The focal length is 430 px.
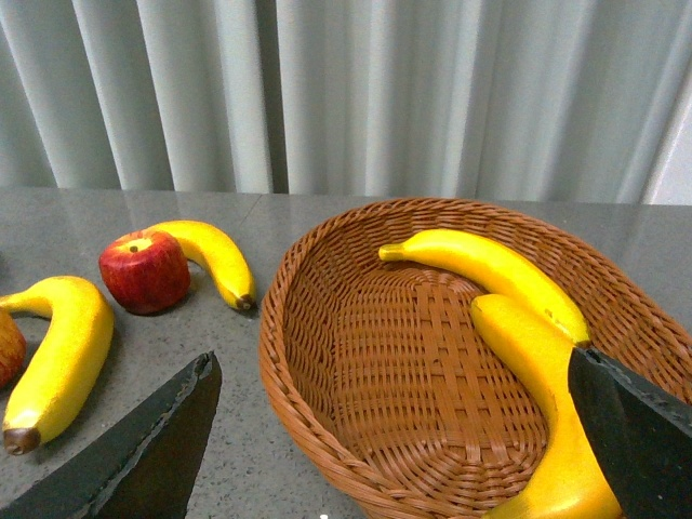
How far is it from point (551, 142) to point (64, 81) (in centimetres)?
67.6

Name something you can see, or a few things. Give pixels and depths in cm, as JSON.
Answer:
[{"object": "long yellow banana", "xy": [487, 265], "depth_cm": 36.7}]

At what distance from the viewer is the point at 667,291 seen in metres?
0.410

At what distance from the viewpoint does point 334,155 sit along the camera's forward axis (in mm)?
643

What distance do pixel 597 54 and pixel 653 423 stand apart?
2.002 ft

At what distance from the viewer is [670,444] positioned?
0.071 meters

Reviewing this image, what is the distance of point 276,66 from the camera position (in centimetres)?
56.3

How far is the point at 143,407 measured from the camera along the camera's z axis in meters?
0.078

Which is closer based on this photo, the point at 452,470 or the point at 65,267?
the point at 452,470

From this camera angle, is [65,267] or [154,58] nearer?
[65,267]

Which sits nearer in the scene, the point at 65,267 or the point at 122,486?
the point at 122,486

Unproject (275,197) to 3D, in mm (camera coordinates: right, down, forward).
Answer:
(-102, -96, 617)

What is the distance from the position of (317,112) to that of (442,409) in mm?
457

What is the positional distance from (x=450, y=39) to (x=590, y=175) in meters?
0.281

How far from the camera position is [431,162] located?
0.641 metres

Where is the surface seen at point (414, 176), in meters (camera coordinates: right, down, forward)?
(0.103, -0.134, 0.656)

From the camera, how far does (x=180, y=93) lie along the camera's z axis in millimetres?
582

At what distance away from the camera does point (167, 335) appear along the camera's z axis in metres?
0.349
